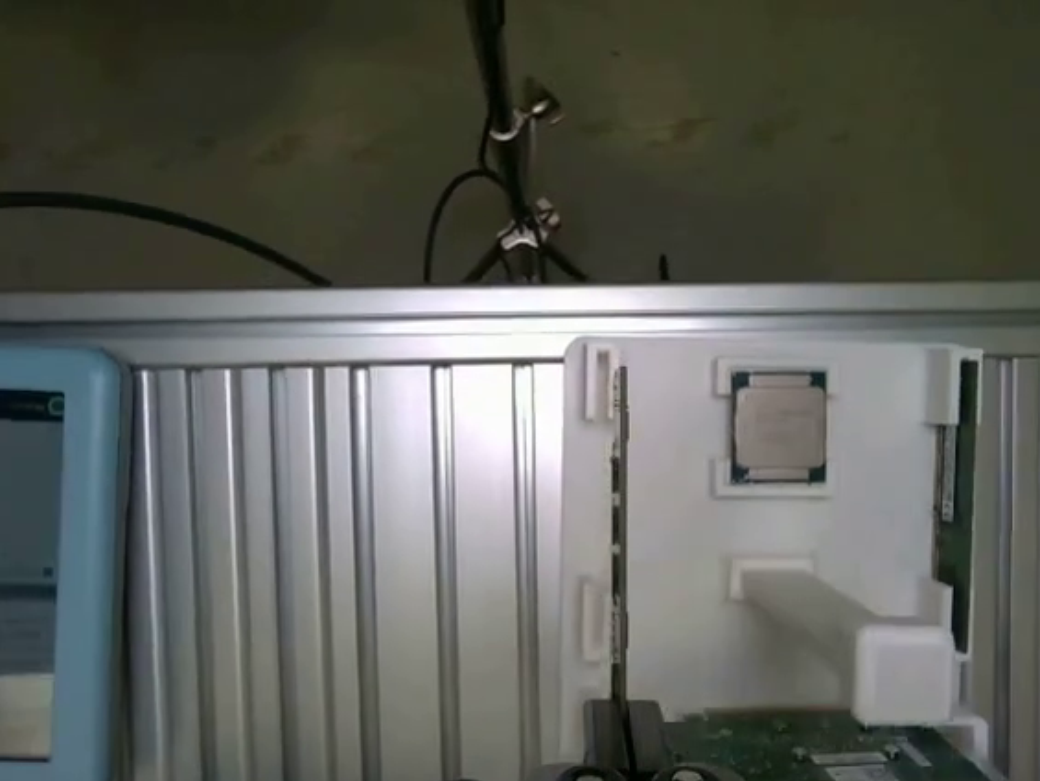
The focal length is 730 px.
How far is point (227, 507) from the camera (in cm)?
35.1
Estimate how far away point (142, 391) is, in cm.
34.7
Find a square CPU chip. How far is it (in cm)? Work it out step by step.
Pixel: (781, 406)
Opposite edges: (779, 373), (779, 481)
Span in the image = 481 - 373 = 108 px
Actual span ≈ 5.0 cm
Depth = focal length · actual span / span in the image = 730 · 5.0 / 108 = 33.8 cm
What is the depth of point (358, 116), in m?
1.196
